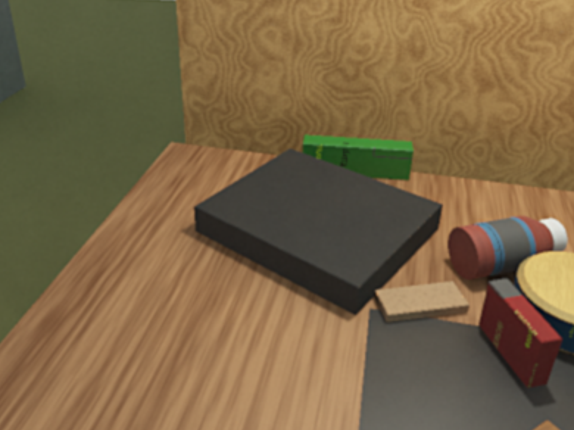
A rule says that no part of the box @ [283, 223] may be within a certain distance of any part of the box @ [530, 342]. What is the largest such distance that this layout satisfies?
7.7 centimetres

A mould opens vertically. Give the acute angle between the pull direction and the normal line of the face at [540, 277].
0°

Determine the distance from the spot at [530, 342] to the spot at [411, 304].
9.2 centimetres

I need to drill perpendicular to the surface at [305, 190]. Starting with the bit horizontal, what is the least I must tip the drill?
90°

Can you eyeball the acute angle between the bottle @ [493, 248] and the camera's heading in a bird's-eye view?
71°

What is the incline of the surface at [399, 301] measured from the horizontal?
0°

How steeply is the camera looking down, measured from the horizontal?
34°

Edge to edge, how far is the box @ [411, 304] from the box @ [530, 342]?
1.3 centimetres

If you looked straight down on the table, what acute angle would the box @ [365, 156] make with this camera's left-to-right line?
6°

